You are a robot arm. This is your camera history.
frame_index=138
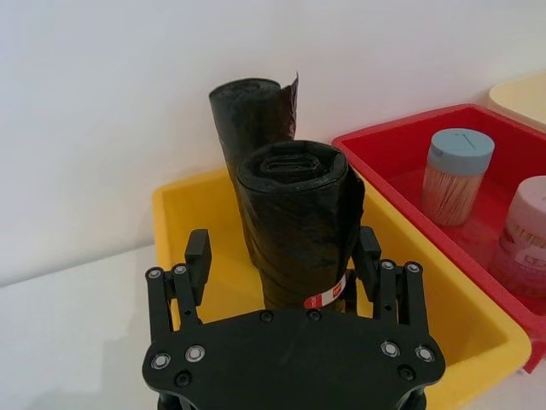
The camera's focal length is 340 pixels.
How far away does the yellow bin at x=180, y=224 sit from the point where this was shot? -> 33.4 cm
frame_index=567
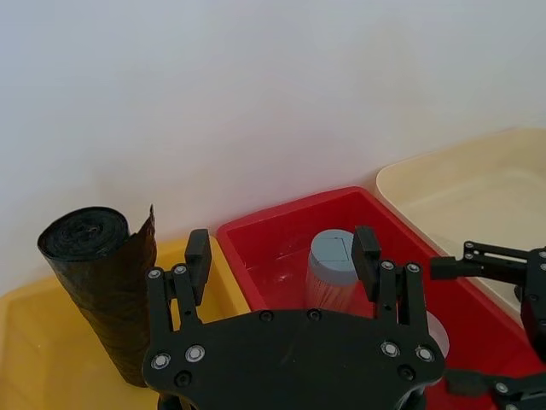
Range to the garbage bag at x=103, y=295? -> 19.6 cm
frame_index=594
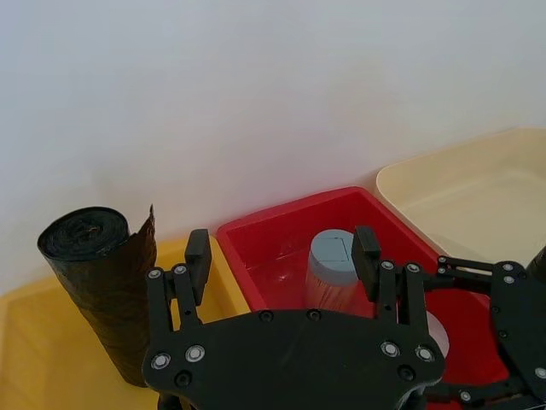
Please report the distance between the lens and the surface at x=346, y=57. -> 31.0 cm
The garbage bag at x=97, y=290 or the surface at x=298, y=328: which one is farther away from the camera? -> the garbage bag at x=97, y=290
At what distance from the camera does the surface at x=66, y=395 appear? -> 27.7 cm
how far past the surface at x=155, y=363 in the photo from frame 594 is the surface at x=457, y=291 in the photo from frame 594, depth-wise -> 19.2 cm
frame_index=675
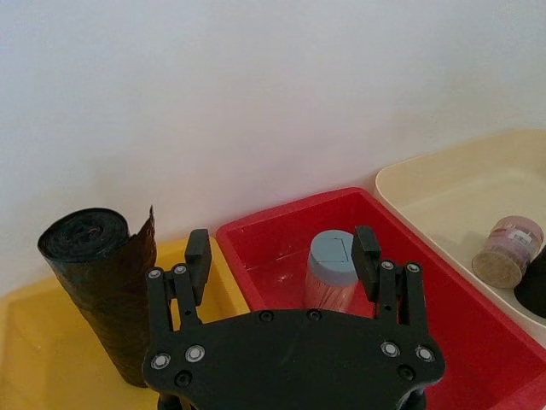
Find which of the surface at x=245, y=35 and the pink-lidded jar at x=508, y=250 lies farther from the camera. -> the pink-lidded jar at x=508, y=250
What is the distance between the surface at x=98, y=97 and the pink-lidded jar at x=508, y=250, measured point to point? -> 41.5 cm
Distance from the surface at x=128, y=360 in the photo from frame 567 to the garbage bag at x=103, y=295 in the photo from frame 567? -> 8.5 cm
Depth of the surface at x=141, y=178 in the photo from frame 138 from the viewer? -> 33.0 cm
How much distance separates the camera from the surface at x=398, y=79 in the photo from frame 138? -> 35.5 cm
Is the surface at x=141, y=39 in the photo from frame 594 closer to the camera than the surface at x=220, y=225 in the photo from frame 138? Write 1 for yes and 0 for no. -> 1
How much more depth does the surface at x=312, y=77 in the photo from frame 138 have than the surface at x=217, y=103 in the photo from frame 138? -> 11.0 cm
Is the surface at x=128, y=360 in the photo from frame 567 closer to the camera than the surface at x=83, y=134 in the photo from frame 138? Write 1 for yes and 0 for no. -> 1
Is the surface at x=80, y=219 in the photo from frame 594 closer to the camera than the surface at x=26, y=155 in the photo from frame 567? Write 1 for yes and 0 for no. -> 1
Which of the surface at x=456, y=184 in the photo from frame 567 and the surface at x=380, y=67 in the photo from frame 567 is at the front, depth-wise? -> the surface at x=380, y=67 in the photo from frame 567
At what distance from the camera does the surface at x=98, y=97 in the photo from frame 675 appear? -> 23.9 cm
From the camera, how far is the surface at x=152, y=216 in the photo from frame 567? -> 21.0 cm
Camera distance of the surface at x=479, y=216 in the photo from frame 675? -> 46.5 cm
